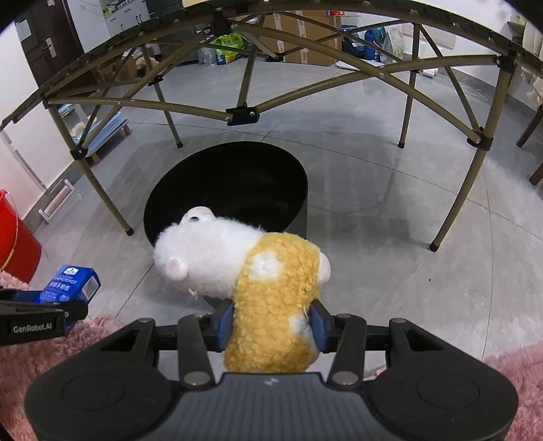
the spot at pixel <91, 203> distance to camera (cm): 79.4
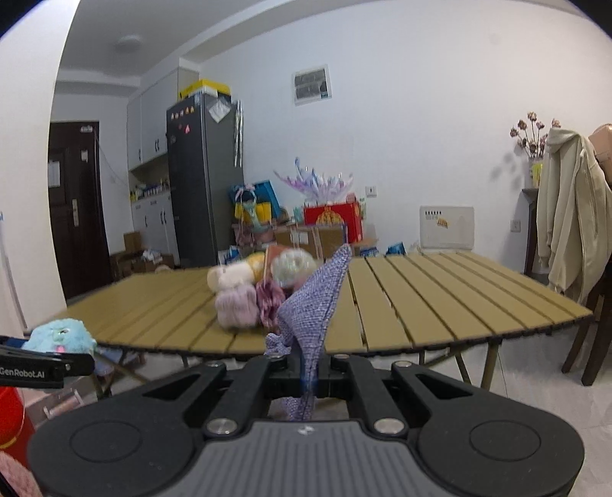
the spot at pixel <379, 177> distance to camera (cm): 215.5
